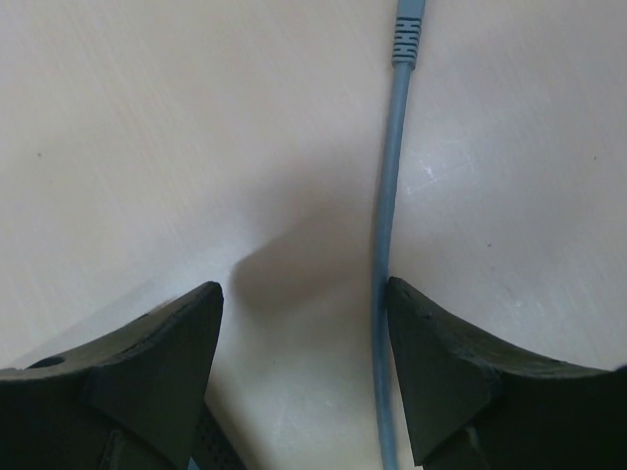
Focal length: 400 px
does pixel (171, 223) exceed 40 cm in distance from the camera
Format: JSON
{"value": false}
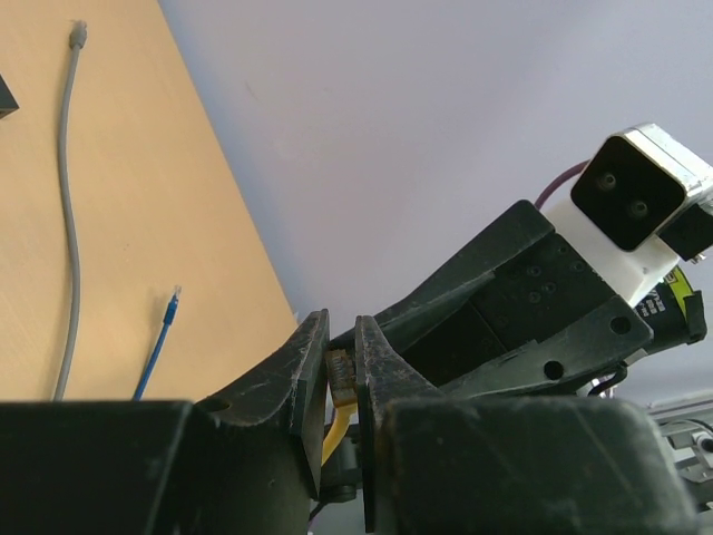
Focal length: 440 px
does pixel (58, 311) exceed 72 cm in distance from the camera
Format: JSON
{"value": false}
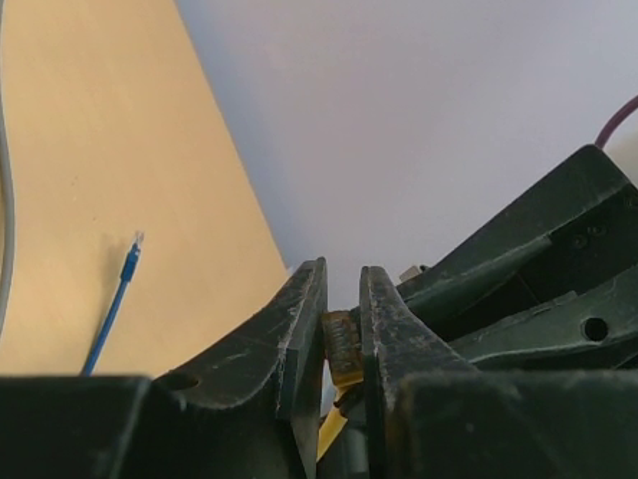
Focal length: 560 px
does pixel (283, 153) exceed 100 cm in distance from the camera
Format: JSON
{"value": false}
